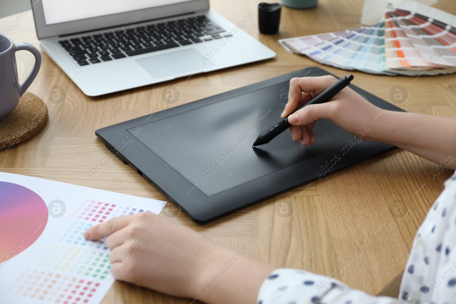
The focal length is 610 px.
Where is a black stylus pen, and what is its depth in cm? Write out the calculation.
Pixel: (313, 101)
Opposite edges: (252, 146), (353, 75)
Apparent size = √((353 − 252)² + (146 − 75)²) = 123 px
Actual size ≈ 14.7 cm
Distance from the camera = focal length × actual size ÷ apparent size = 610 × 14.7 ÷ 123 = 72.9 cm
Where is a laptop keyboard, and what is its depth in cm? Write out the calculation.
Pixel: (141, 39)
Opposite edges: (67, 51), (230, 34)
Apparent size = √((230 − 67)² + (51 − 34)²) = 164 px
Actual size ≈ 25.7 cm
Distance from the camera = focal length × actual size ÷ apparent size = 610 × 25.7 ÷ 164 = 95.6 cm
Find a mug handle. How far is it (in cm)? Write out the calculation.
Pixel: (35, 66)
Opposite edges: (22, 95), (30, 44)
Apparent size = √((30 − 22)² + (95 − 44)²) = 52 px
Actual size ≈ 6.6 cm
Distance from the camera = focal length × actual size ÷ apparent size = 610 × 6.6 ÷ 52 = 77.4 cm
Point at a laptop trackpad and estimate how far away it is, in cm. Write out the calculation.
Pixel: (174, 63)
Opposite edges: (142, 65), (213, 63)
Apparent size = √((213 − 142)² + (65 − 63)²) = 71 px
Actual size ≈ 10.7 cm
Distance from the camera = focal length × actual size ÷ apparent size = 610 × 10.7 ÷ 71 = 91.9 cm
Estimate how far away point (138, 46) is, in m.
0.94
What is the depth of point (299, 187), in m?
0.69
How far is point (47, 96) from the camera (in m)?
0.84
